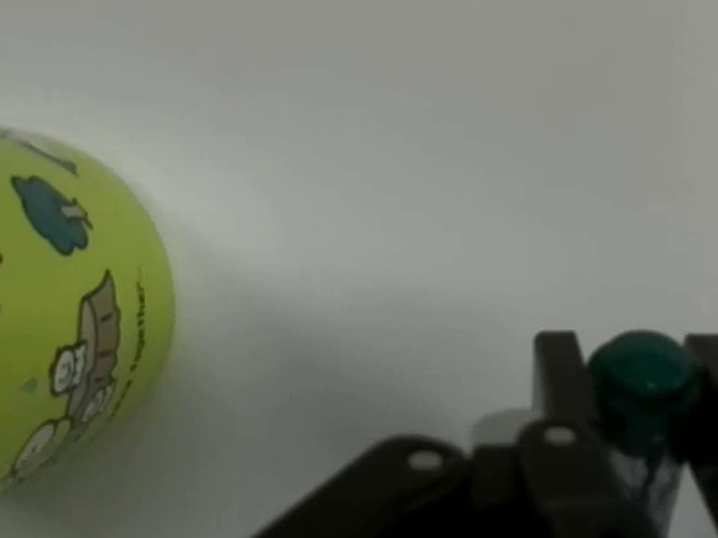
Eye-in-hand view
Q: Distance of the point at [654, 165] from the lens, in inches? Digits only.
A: 8.3
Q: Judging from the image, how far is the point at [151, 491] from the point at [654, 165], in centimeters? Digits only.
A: 14.9
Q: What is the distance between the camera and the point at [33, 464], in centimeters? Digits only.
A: 20.1
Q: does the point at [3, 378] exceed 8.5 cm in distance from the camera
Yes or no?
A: Yes.
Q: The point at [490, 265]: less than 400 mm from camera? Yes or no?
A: Yes.
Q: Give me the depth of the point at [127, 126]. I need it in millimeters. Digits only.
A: 238
